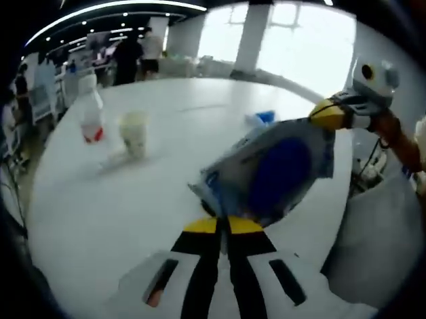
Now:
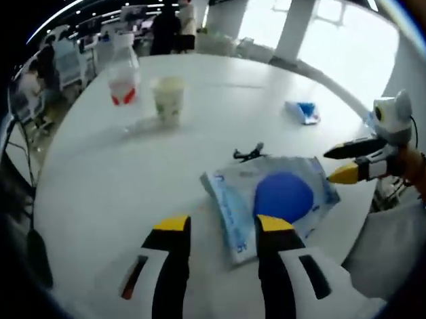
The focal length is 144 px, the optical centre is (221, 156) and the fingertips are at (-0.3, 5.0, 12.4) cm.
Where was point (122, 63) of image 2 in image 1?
[89, 104]
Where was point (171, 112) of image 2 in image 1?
[138, 145]
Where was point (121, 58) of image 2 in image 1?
[87, 99]
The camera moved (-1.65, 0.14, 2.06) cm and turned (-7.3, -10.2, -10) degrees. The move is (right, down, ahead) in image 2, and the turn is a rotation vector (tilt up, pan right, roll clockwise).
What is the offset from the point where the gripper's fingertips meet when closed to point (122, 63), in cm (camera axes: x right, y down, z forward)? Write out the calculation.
In image 1: (89, 104)
Lens distortion: too large to triangulate
Depth by eye ~ 13.7 cm
Right of the camera ~ -14.2 cm
Down from the camera ~ -13.4 cm
Offset = (right, down, depth) - fingertips = (-14.2, -13.4, 13.7) - (-0.3, 5.0, 12.4) = (-13.9, -18.4, 1.3) cm
Is that point where the fingertips would close? no
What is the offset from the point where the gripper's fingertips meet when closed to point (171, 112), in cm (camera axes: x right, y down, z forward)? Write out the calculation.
In image 1: (138, 145)
Lens distortion: too large to triangulate
Depth by eye ~ 23.0 cm
Right of the camera ~ -8.5 cm
Down from the camera ~ -7.5 cm
Offset = (right, down, depth) - fingertips = (-8.5, -7.5, 23.0) - (-0.3, 5.0, 12.4) = (-8.2, -12.5, 10.6) cm
Is that point where the fingertips would close? no
